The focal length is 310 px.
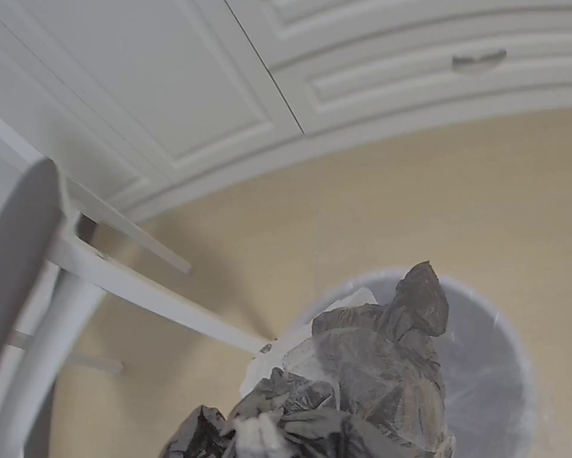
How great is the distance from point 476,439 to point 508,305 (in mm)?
289

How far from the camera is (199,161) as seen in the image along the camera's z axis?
81.5 centimetres

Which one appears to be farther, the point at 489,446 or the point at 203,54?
the point at 203,54

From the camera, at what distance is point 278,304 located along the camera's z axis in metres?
0.598

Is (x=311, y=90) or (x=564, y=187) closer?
(x=564, y=187)

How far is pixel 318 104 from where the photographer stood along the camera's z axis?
656 mm

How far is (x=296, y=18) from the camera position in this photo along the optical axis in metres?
0.503

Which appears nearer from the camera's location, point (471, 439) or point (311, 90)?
point (471, 439)

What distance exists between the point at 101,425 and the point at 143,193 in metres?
0.663

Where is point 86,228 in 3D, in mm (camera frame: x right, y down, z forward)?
(-823, -35, 1194)

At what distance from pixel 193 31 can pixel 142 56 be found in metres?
0.120

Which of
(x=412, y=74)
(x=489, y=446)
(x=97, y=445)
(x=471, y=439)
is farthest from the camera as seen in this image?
(x=97, y=445)

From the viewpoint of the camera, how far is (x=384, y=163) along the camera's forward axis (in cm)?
67.6

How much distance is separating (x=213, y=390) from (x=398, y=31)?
2.516ft

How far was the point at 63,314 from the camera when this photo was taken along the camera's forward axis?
25.8 centimetres

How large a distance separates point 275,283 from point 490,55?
24.89 inches

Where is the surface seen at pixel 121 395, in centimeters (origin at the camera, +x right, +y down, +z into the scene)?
(-44.4, 40.1, 68.1)

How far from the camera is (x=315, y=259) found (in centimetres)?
61.5

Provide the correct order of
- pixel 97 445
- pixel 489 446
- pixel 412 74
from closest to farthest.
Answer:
pixel 489 446 → pixel 412 74 → pixel 97 445

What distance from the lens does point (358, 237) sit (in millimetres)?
597

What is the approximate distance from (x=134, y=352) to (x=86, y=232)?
69.4 cm

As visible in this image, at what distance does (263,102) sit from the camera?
66.4 cm

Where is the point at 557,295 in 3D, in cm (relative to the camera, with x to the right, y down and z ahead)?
(42.3, 8.5, 35.5)
